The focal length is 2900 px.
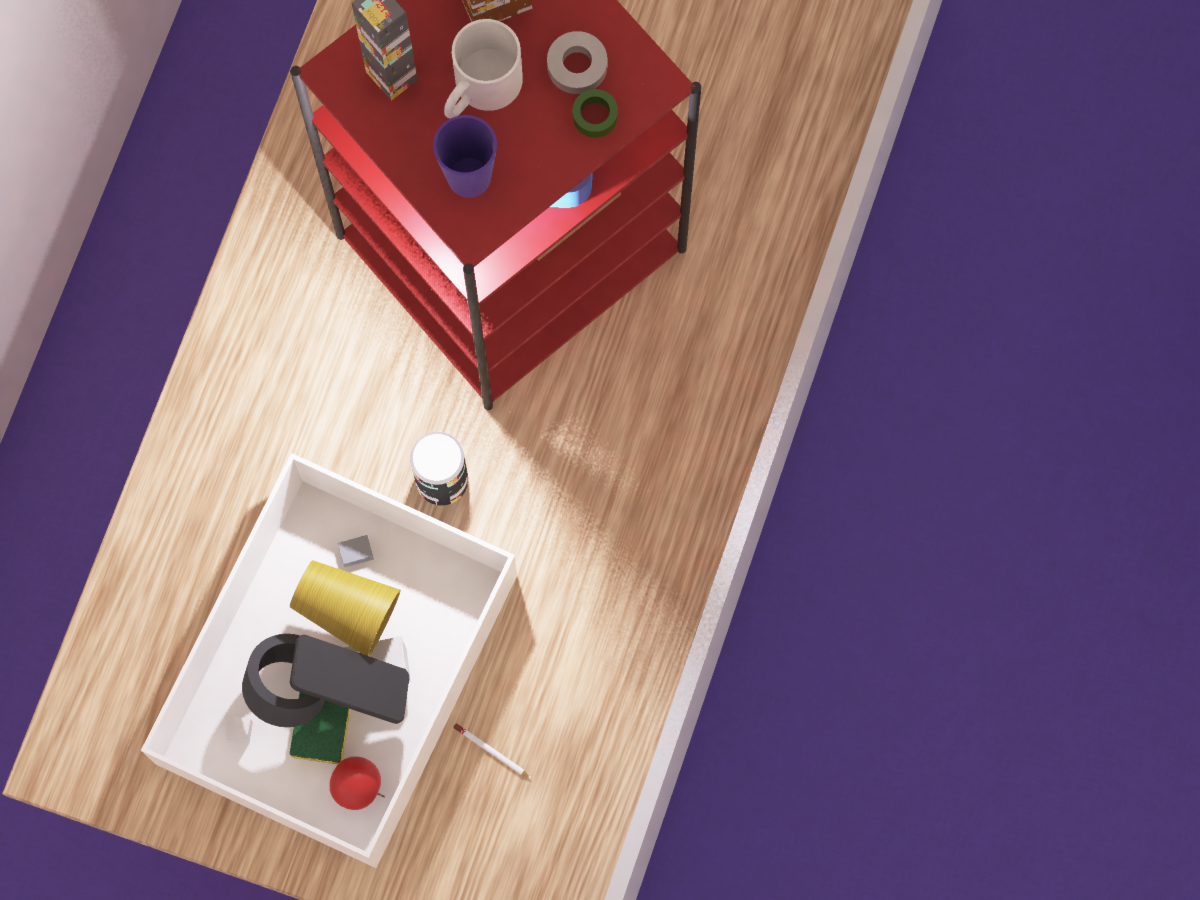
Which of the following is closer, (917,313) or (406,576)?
(406,576)

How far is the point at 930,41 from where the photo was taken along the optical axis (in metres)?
4.442

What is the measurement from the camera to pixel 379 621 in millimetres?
3451

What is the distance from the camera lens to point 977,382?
14.141ft

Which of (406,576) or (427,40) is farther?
(406,576)

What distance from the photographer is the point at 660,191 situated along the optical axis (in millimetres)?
3424

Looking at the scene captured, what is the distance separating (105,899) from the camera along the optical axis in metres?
4.125

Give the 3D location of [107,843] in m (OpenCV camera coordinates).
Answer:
(-0.704, 0.562, 4.144)

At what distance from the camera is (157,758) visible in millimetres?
3434

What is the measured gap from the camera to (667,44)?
377.9 centimetres

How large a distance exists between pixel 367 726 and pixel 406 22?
964 millimetres

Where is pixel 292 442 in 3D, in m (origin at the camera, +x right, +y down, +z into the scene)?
(-0.387, -0.009, 3.649)

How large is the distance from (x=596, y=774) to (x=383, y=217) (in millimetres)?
728

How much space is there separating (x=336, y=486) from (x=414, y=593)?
0.167 m

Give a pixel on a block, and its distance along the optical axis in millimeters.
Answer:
[355,551], 3591 millimeters

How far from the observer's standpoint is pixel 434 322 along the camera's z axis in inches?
144.71

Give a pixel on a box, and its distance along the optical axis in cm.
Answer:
(385, 44), 300.8 cm

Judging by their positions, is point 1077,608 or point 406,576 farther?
point 1077,608

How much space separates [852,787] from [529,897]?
2.605 ft
